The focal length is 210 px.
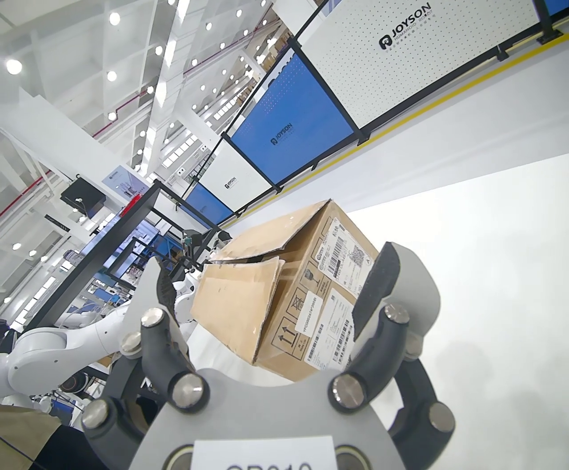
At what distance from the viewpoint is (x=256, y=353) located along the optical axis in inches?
9.12

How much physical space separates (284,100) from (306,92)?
0.870 feet

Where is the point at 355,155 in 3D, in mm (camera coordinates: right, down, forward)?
(804, -789, 2223)

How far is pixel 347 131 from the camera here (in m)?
2.316

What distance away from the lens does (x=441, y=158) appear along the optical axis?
1285 mm

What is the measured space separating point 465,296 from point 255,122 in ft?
9.344

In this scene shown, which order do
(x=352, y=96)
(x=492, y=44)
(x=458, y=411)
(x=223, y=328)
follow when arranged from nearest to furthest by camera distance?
(x=458, y=411)
(x=223, y=328)
(x=492, y=44)
(x=352, y=96)

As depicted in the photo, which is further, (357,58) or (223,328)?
(357,58)

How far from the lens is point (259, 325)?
24.1 centimetres

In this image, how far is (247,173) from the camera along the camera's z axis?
130.24 inches

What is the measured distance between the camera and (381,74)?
5.988 feet

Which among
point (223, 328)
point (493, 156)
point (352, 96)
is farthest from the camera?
point (352, 96)

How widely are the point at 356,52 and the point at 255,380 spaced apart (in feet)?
7.878

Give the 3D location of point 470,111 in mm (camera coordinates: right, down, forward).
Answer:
(1283, -803, 1325)

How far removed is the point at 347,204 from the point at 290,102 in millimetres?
1393

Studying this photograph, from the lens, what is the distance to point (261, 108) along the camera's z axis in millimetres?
2498

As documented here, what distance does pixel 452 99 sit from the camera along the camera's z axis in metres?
1.546

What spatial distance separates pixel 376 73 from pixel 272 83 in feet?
3.389

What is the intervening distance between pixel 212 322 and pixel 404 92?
94.24 inches

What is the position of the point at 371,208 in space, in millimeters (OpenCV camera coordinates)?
(217, -54, 501)

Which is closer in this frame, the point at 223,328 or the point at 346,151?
the point at 223,328

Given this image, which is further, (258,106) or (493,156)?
(258,106)

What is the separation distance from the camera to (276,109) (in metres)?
2.434
